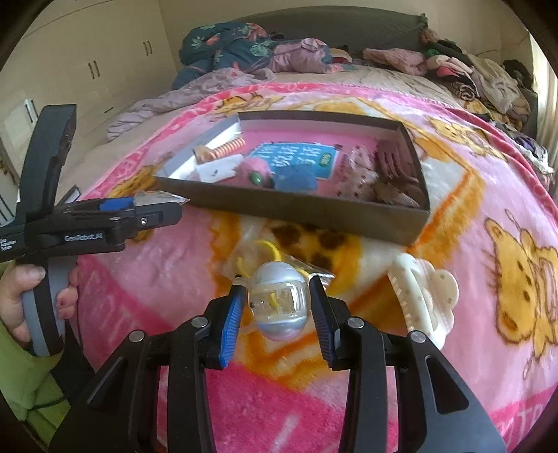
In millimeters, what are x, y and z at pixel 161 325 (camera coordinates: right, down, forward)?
(-101, 85, 155)

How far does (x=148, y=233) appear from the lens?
227 millimetres

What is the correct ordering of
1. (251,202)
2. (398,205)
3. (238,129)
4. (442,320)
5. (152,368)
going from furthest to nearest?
1. (238,129)
2. (251,202)
3. (398,205)
4. (442,320)
5. (152,368)

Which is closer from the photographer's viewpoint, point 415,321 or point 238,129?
point 415,321

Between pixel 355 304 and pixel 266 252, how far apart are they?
0.084 meters

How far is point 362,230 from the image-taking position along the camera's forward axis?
17.6 centimetres

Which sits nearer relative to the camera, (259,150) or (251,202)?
(251,202)

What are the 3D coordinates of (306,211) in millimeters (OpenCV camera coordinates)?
(25, -15, 183)

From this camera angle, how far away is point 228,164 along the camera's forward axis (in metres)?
0.269

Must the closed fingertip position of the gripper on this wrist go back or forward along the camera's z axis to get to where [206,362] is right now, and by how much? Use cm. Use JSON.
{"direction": "back", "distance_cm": 6.8}

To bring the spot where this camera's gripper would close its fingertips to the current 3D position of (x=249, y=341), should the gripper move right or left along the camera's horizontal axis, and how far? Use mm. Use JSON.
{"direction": "left", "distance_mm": 22}

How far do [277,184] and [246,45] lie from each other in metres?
1.302

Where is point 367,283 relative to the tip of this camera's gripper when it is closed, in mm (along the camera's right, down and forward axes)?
(71, 7, 27)

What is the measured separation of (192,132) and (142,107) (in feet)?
2.561

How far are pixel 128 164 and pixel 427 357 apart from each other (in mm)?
567

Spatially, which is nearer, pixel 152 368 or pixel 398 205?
pixel 152 368

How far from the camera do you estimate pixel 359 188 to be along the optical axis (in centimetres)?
17.5

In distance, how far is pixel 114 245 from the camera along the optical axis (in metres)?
0.102

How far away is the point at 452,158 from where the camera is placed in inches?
9.89

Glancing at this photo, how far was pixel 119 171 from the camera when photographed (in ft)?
1.296

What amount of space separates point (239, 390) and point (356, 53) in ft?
6.877

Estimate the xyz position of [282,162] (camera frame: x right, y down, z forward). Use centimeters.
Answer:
(0.8, -8.8, 27.5)

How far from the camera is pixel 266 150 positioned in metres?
0.301

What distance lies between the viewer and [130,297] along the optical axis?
0.176 metres

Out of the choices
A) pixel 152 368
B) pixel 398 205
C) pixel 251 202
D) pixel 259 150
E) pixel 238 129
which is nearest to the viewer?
pixel 152 368

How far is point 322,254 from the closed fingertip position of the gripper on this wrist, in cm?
6.3

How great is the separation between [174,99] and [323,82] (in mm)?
702
